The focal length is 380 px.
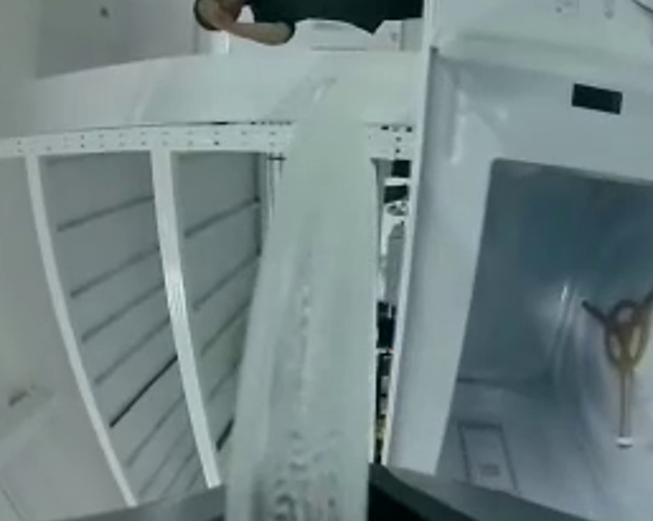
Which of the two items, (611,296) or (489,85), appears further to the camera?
(611,296)

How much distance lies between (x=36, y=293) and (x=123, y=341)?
92.1cm

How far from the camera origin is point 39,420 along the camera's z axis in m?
1.746

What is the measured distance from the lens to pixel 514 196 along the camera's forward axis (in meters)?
0.404

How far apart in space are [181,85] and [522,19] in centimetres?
128.8

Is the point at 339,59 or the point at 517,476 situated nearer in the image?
the point at 517,476

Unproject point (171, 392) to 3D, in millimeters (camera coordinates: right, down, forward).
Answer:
(-705, 586, 1629)

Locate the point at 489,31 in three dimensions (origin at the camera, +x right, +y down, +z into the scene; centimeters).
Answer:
(5.7, -8.4, 12.1)

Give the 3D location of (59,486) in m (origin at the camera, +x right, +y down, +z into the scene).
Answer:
(-1.770, 1.431, 2.025)

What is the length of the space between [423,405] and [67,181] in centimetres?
117.8

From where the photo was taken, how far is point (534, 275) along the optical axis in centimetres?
42.5

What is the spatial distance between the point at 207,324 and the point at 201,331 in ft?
0.135

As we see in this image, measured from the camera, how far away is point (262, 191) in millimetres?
1386

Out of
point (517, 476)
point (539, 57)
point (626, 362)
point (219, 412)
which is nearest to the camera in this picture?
point (539, 57)

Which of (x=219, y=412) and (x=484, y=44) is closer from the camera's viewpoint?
(x=484, y=44)

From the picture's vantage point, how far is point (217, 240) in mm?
1116

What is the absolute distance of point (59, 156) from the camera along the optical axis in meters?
0.961

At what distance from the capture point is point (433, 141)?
0.522 ft

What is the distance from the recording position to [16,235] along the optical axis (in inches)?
66.10

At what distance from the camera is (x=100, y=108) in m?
1.271

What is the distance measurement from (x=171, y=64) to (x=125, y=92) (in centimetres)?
21.0

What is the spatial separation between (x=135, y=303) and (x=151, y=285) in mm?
113

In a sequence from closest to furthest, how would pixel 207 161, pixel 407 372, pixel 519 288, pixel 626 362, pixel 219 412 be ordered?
pixel 407 372 → pixel 626 362 → pixel 519 288 → pixel 207 161 → pixel 219 412
